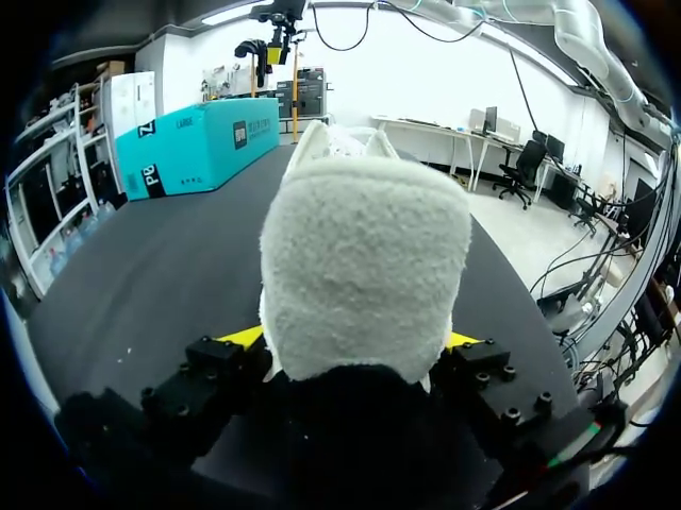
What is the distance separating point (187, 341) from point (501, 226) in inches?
93.03

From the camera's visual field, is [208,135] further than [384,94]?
No

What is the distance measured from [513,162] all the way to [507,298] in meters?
3.645

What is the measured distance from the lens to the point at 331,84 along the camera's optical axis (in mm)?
2318

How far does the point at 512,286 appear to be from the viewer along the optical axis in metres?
0.173

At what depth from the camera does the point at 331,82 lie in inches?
90.54

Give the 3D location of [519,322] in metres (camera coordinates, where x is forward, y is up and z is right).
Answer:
(0.138, -0.061, 0.145)

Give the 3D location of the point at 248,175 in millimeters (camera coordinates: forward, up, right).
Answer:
(385, 142, -187)

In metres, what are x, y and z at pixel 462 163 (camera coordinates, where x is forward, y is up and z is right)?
(2.909, 1.320, 1.773)

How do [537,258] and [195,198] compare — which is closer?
[195,198]

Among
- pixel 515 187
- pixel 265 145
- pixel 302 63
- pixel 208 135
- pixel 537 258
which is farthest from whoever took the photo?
pixel 515 187

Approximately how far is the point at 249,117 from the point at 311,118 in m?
2.235

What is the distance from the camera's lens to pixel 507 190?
2.371 metres

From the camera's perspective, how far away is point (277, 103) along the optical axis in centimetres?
55.2

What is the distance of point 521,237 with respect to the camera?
1.684 m

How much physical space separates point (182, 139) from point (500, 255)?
49.0 centimetres

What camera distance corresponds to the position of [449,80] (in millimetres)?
2169

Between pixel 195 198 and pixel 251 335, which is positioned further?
pixel 195 198

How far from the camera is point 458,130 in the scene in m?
2.306

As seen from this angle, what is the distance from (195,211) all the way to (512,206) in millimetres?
3134

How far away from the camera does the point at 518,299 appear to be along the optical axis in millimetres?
159

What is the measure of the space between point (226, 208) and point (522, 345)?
0.363 m

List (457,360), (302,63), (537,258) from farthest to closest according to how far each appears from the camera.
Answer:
(302,63)
(537,258)
(457,360)
